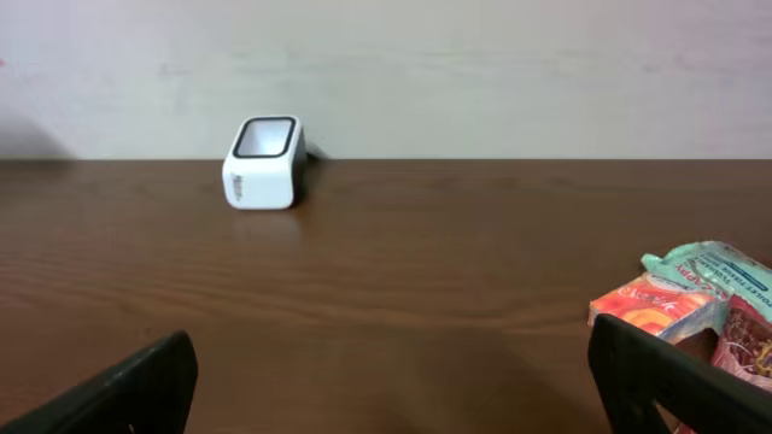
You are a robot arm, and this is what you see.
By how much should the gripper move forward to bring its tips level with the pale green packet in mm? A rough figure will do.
Still 207 millimetres.
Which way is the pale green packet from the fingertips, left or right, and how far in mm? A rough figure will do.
About 269 millimetres to the right, I think.
